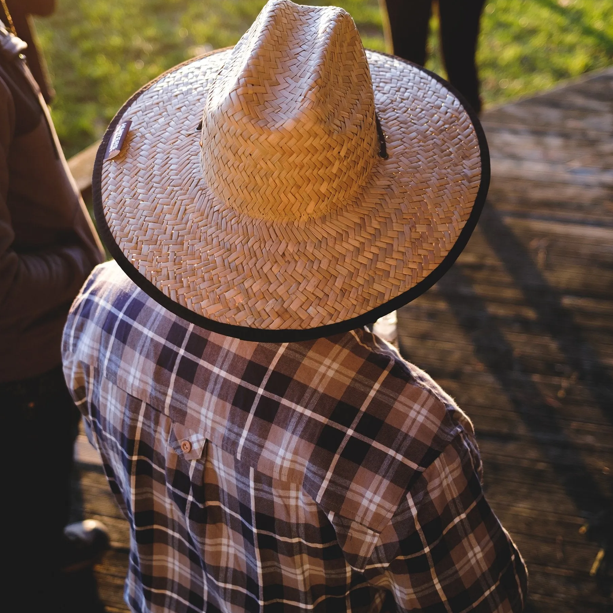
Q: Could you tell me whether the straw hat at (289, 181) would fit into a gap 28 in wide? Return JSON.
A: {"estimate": true}
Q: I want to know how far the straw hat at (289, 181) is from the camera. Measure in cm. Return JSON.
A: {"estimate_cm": 93.7}
